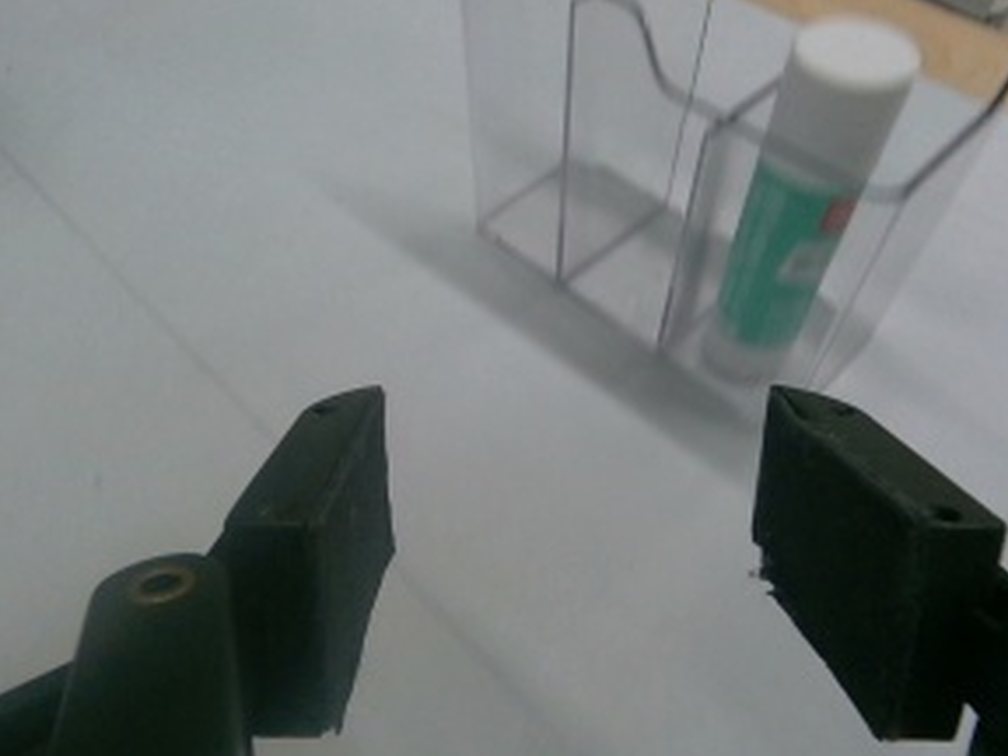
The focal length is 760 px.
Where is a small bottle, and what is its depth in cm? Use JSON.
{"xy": [855, 61], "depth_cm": 15.2}
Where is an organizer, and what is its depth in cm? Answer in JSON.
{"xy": [624, 71], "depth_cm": 18.0}
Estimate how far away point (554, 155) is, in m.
0.216
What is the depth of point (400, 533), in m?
0.202
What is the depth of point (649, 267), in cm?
21.7
